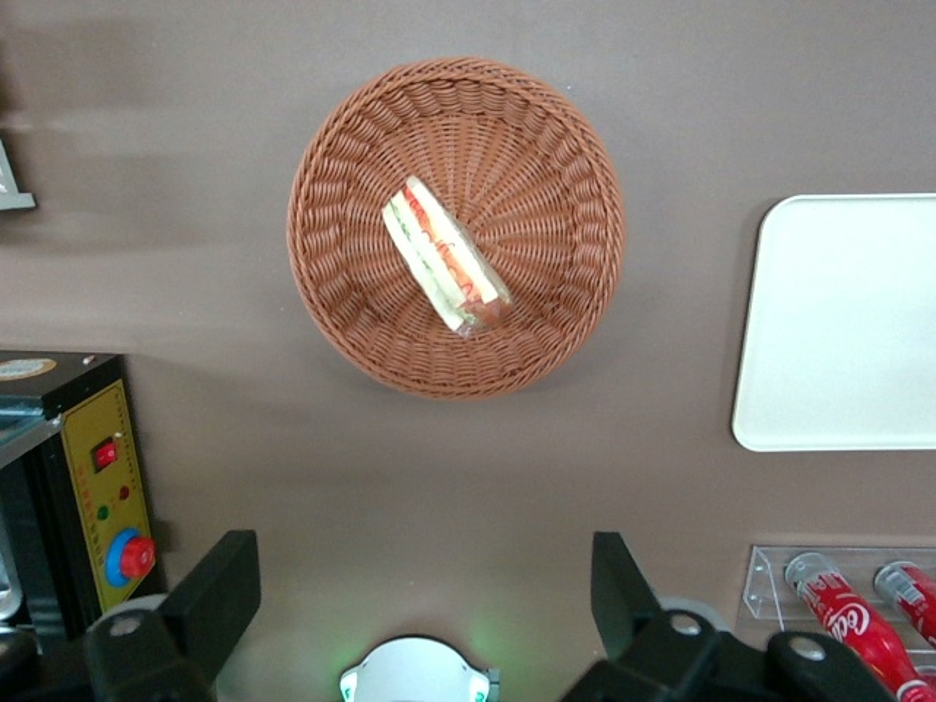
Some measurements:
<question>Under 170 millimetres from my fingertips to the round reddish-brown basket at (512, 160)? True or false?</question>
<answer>false</answer>
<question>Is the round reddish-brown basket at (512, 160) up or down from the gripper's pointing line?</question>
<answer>up</answer>
